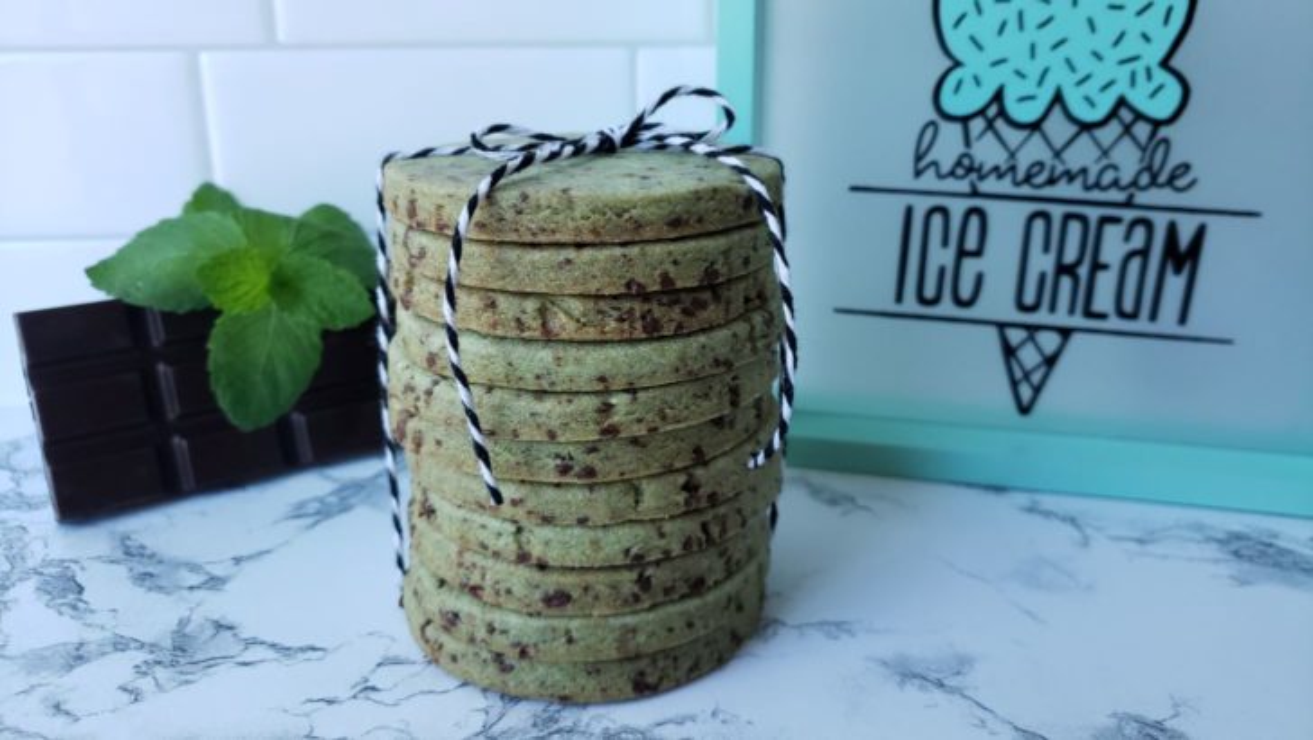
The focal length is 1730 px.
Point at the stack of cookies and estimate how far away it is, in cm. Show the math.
Pixel: (585, 417)
Edges: (585, 157), (585, 699)
Size in pixels = 699 - 157 = 542 px
Real size ≈ 8.6 cm
Depth = focal length * real size / size in pixels = 1730 * 8.6 / 542 = 27.5 cm
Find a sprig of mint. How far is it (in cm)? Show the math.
Pixel: (249, 291)
Edges: (98, 262), (365, 320)
Size in pixels = sqrt((365 - 98)^2 + (320 - 262)^2) = 273 px
Real size ≈ 5.4 cm
Depth = focal length * real size / size in pixels = 1730 * 5.4 / 273 = 34.2 cm
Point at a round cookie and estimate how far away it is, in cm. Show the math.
Pixel: (581, 195)
Edges: (383, 199), (780, 195)
Size in pixels = sqrt((780 - 383)^2 + (199 - 195)^2) = 397 px
Real size ≈ 6.1 cm
Depth = focal length * real size / size in pixels = 1730 * 6.1 / 397 = 26.6 cm
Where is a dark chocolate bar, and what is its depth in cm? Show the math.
Pixel: (170, 407)
Edges: (33, 399), (379, 425)
Size in pixels = sqrt((379 - 33)^2 + (425 - 399)^2) = 347 px
Real size ≈ 6.9 cm
Depth = focal length * real size / size in pixels = 1730 * 6.9 / 347 = 34.4 cm
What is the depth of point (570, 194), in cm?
25.9
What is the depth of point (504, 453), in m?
0.272
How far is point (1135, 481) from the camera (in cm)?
35.0
